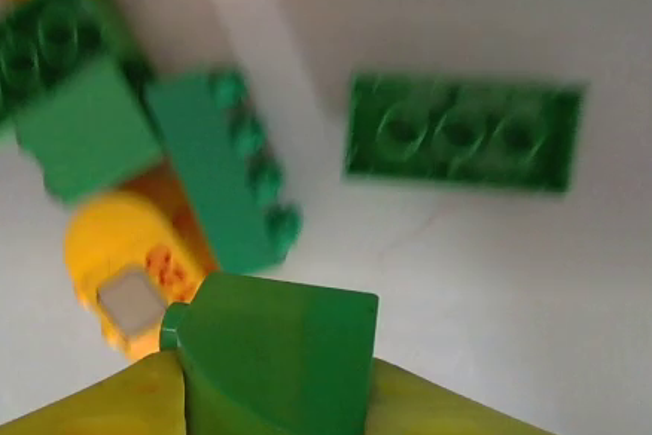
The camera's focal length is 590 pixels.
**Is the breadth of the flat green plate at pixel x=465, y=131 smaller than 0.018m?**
nope

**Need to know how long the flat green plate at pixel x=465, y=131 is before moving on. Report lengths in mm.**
62mm

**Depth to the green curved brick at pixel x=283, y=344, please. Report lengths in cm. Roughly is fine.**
9cm

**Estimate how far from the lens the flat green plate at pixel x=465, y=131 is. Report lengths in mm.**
168mm

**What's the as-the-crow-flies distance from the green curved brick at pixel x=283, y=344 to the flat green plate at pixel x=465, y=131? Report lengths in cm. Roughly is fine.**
10cm

